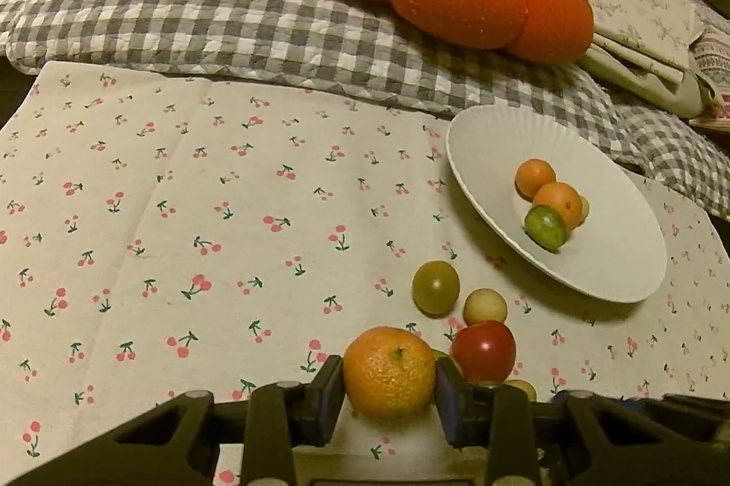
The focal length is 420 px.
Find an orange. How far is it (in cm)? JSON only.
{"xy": [389, 375], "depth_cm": 13.8}
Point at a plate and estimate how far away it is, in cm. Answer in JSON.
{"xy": [610, 250], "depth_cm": 32.0}
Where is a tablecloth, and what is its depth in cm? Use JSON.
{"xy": [171, 228], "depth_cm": 23.2}
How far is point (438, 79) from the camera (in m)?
0.36
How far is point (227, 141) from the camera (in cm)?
28.8
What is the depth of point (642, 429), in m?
0.07
